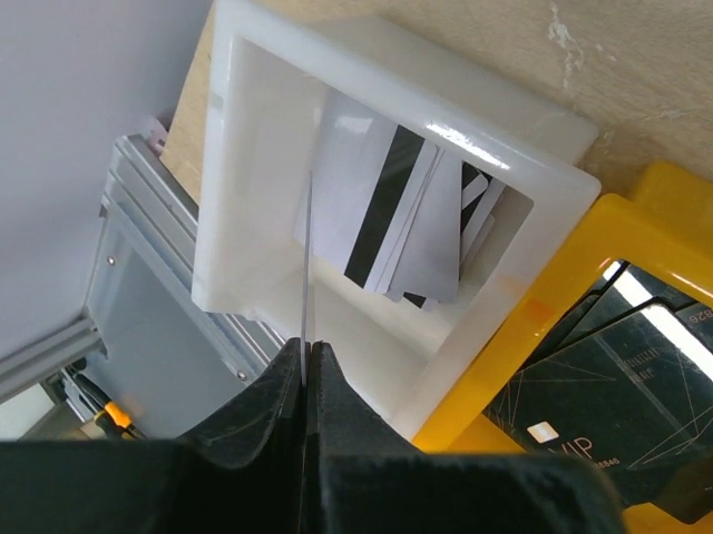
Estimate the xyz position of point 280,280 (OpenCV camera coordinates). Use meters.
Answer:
(-0.043, 0.008, 0.270)

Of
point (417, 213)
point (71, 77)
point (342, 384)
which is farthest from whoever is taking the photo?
point (71, 77)

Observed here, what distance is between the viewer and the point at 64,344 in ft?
1.673

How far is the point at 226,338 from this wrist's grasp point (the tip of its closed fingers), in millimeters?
237

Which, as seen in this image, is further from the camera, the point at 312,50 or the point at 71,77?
the point at 71,77

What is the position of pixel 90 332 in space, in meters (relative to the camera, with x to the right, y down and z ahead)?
(-0.305, 0.075, 0.533)

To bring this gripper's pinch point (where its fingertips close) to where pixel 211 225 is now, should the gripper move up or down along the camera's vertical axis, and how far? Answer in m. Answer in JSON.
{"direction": "up", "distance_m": 0.043}

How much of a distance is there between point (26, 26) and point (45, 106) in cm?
5.6

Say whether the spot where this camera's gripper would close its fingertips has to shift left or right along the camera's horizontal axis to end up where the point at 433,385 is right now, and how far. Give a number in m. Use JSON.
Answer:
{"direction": "right", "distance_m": 0.040}

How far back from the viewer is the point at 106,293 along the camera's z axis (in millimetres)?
468

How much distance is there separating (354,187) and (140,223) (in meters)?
0.230

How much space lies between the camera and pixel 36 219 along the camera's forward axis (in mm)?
341

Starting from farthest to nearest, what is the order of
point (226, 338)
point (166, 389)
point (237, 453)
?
point (166, 389), point (226, 338), point (237, 453)

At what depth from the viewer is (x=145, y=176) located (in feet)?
1.122

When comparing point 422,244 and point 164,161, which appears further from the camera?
point 164,161

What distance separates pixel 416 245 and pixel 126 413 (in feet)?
1.705

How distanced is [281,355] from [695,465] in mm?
162

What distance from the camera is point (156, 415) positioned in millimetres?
529

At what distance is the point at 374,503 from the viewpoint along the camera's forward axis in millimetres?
30

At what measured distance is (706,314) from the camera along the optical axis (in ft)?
0.506

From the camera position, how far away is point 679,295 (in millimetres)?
156

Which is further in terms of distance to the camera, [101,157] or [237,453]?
[101,157]

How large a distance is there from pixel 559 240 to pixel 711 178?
8.3 cm

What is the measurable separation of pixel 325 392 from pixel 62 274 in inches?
16.65

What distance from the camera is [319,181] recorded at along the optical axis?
8.91 inches

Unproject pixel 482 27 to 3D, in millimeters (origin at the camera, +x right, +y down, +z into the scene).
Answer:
(46, -88, 178)

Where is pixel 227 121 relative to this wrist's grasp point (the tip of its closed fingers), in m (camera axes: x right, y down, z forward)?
(-0.030, -0.076, 0.016)
